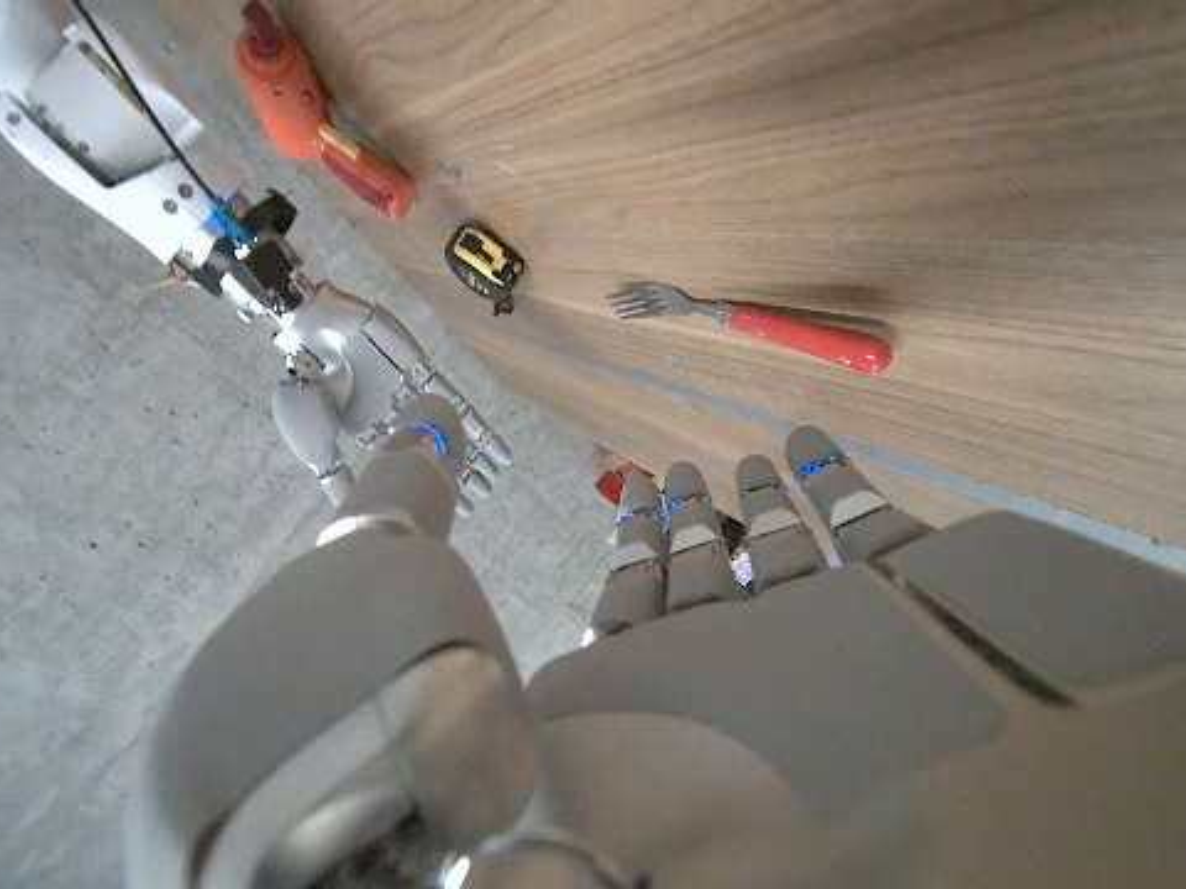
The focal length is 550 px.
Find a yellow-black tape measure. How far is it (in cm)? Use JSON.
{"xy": [483, 255], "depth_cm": 45.9}
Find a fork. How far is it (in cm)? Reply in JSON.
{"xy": [767, 322], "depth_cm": 27.6}
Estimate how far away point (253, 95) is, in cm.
43.6
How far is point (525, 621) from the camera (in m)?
1.300
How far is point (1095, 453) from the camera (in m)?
0.213
